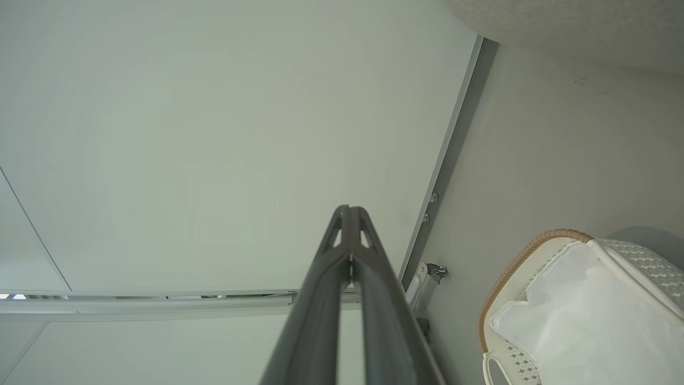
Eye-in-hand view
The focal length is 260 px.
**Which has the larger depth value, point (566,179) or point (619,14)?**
That's point (566,179).

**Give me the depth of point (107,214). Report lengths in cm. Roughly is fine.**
Its depth is about 73 cm.

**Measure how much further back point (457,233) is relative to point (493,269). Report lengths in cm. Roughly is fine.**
15 cm.

